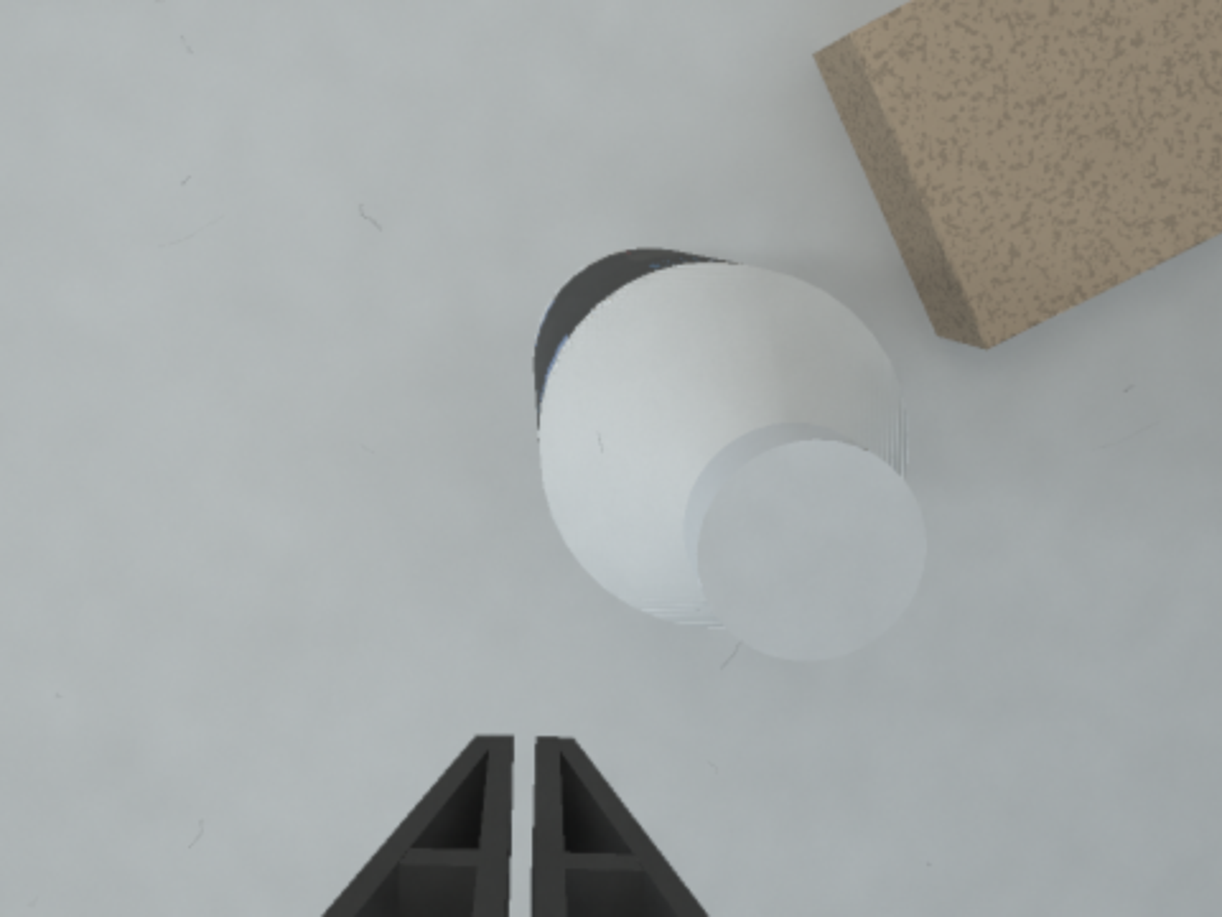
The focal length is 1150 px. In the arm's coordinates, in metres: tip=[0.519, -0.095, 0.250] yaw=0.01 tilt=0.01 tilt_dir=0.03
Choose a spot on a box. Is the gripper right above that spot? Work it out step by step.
Box: at (1057, 143)
Going straight down, the gripper lands at: (522, 404)
Gap right in the picture ≈ 0.142 m
Gap up in the picture ≈ 0.083 m
Picture right, in the arm's axes = (cos(yaw), sin(yaw)) = (cos(0.01), sin(0.01)) = (1.000, 0.010)
Picture up, in the arm's axes = (-sin(yaw), cos(yaw)) = (-0.010, 1.000)
Move = gap right × picture right + gap up × picture up = 0.142 × (1.000, 0.010) + 0.083 × (-0.010, 1.000) = (0.141, 0.084) m
Goal = tip + move = (0.519, -0.095) + (0.141, 0.084) = (0.660, -0.011) m
Distance to move = √(0.141² + 0.084²) = 0.164 m
Lined up (within 0.02 m)? 0.164 ≥ 0.02, so no
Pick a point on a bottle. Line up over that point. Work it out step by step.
Bottle: at (770, 497)
Going straight down, the gripper lands at: (522, 404)
Gap right in the picture ≈ 0.031 m
Gap up in the picture ≈ 0.024 m, ignoring height (the point only appears below the landing spot because of the viewpoint)
Picture right, in the arm's axes = (cos(yaw), sin(yaw)) = (cos(0.01), sin(0.01)) = (1.000, 0.010)
Picture up, in the arm's axes = (-sin(yaw), cos(yaw)) = (-0.010, 1.000)
Move = gap right × picture right + gap up × picture up = 0.031 × (1.000, 0.010) + 0.024 × (-0.010, 1.000) = (0.031, 0.024) m
Goal = tip + move = (0.519, -0.095) + (0.031, 0.024) = (0.550, -0.071) m
Distance to move = √(0.031² + 0.024²) = 0.039 m
Lined up to begin with (within 0.02 m)? 0.039 ≥ 0.02, so no
